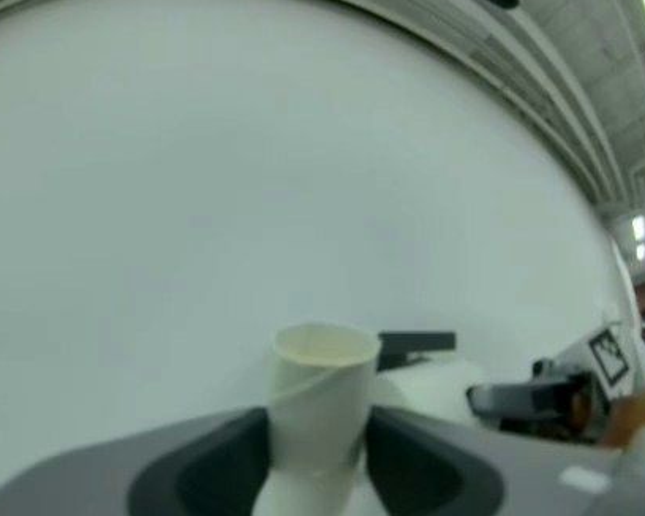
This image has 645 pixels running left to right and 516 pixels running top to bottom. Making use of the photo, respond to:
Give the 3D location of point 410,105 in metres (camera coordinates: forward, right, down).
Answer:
(0.614, 0.246, -0.437)

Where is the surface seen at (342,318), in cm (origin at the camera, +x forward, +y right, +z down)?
(28.7, 2.5, 7.5)

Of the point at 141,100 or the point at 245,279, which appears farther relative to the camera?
the point at 141,100

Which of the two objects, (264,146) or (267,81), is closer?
(264,146)

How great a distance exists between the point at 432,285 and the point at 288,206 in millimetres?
253

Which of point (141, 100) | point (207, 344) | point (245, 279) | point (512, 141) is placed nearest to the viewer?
point (207, 344)

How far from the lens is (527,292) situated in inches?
19.03

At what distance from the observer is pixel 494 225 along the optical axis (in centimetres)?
52.4

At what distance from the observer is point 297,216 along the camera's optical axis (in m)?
0.323

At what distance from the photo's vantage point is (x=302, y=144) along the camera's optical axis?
1.256 ft

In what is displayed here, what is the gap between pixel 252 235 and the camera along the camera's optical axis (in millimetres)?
287

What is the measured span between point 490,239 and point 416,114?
1.274 feet

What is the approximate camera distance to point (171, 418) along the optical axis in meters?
0.179

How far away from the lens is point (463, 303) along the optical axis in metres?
0.379

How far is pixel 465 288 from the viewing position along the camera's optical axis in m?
0.394

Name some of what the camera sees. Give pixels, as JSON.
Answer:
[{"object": "old tube", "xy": [324, 394]}]

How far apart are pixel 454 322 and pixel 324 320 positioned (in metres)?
0.228

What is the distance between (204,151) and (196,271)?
18.3cm
